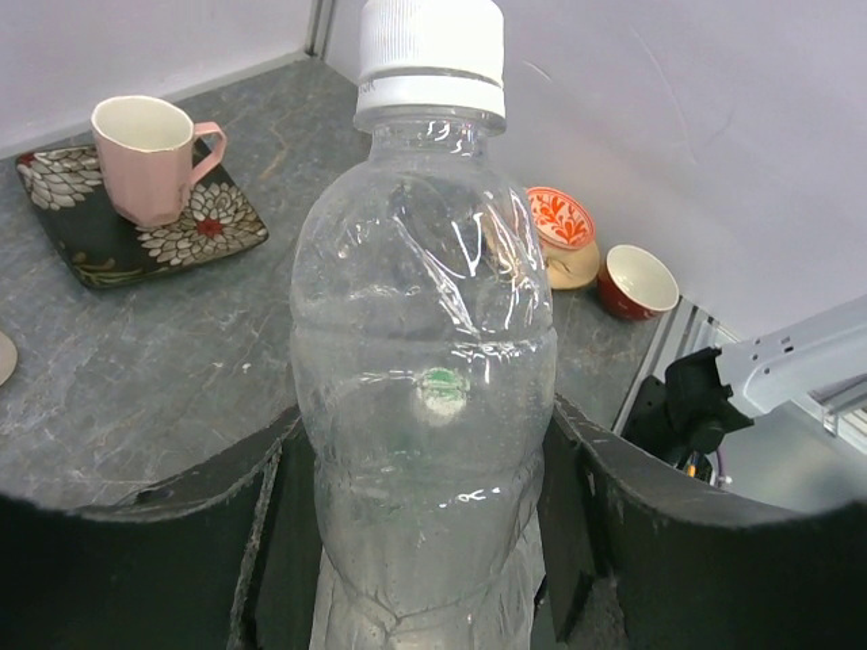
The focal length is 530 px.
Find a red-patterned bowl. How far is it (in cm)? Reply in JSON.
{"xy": [640, 290], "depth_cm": 76.9}
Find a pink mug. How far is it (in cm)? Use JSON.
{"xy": [145, 136], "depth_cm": 50.9}
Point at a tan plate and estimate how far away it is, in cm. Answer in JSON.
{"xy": [7, 348], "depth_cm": 44.0}
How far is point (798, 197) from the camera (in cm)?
68.3
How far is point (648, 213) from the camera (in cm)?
79.7
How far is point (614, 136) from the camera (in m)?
0.757
